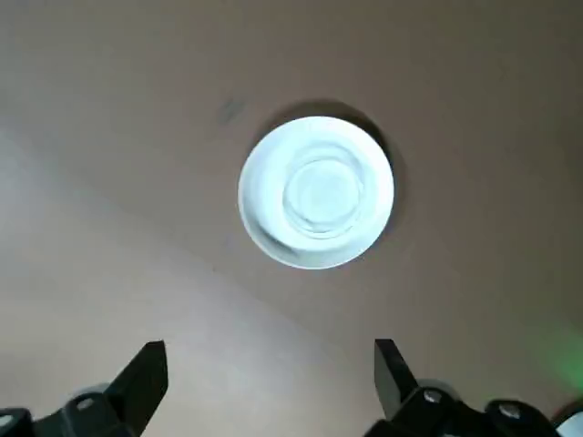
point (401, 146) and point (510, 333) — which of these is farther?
point (510, 333)

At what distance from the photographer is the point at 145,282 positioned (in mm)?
448

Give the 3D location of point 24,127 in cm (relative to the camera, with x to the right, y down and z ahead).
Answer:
(-30.1, -10.4, 39.2)

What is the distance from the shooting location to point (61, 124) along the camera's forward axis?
394 mm

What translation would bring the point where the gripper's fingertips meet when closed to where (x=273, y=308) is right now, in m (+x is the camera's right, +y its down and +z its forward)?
(-0.017, 0.063, 0.314)

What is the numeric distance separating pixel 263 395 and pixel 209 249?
23.2 cm

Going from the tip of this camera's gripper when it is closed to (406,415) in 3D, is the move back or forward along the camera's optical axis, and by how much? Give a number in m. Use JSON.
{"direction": "back", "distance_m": 0.067}

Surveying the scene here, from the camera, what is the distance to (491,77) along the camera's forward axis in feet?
1.345

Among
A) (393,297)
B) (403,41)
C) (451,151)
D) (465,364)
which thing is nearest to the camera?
(403,41)

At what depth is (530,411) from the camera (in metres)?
0.087

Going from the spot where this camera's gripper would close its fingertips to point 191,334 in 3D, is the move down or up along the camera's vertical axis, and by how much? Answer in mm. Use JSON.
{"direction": "down", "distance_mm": 99}

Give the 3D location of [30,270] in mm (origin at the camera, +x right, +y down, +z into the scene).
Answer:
(-326, 63, 435)

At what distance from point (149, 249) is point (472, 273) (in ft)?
1.393

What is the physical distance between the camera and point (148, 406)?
0.122 m

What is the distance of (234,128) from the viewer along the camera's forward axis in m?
0.408

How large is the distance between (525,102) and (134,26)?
0.455m

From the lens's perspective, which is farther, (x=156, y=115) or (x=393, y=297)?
(x=393, y=297)

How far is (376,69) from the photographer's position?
0.401 metres

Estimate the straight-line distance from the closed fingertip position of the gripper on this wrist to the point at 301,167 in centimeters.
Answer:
29.1

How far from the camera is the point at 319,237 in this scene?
446mm

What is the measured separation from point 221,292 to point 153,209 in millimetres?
136

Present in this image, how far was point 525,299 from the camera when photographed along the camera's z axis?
1.609 ft

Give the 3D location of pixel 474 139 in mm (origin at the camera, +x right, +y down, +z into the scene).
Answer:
(222, -98, 428)

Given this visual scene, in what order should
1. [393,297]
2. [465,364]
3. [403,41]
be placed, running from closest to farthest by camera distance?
[403,41]
[393,297]
[465,364]

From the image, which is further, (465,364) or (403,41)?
(465,364)

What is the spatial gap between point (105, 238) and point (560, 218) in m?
0.585

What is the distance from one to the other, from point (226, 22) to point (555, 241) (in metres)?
0.497
